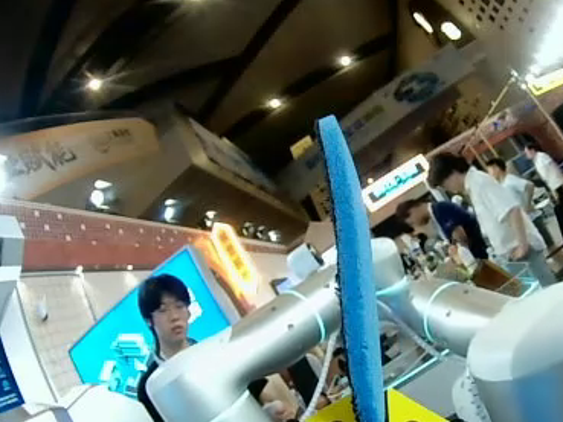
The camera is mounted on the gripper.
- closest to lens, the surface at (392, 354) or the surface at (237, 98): The surface at (392, 354)
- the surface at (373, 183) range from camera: 6.95 m
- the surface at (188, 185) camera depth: 4.72 m
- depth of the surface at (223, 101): 5.38 m
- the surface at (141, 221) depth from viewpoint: 4.07 m
